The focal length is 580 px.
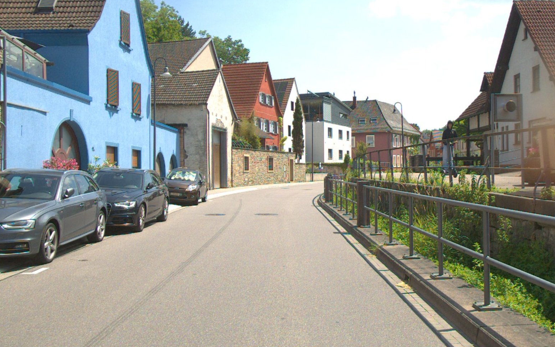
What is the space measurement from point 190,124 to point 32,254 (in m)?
30.1

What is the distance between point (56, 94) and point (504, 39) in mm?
25133

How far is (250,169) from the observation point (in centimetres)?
4821

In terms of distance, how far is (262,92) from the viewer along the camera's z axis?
57.8 metres

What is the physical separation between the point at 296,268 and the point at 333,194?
573 inches

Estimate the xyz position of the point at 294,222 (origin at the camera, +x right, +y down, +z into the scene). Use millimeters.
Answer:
(502, 1397, 17367)

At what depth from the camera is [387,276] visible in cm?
852

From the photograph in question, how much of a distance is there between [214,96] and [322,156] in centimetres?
3964

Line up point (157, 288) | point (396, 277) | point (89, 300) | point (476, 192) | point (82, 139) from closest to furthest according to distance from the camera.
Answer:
point (89, 300), point (157, 288), point (396, 277), point (476, 192), point (82, 139)

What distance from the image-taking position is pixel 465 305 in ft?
19.8

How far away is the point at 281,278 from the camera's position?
825 centimetres

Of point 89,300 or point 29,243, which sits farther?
point 29,243

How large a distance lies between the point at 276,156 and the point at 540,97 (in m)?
28.1

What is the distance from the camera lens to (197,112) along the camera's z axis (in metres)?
38.8

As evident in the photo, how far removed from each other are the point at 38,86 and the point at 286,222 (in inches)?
339

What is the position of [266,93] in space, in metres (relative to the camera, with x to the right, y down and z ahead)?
(-1.13, -7.72, 58.91)

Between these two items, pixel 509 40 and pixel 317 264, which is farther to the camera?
pixel 509 40

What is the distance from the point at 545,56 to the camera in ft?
91.1

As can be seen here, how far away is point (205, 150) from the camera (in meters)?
38.7

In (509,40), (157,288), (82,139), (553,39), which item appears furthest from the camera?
(509,40)

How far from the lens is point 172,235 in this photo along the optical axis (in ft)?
44.2

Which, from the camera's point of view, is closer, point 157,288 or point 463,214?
point 157,288

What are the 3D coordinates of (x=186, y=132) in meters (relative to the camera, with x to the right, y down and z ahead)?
(-6.05, -2.63, 38.81)
